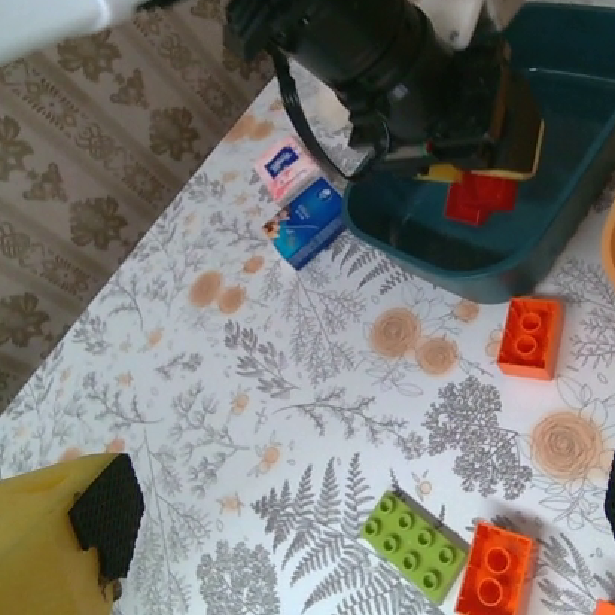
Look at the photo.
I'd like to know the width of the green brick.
0.032m.
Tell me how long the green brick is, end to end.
0.063m.
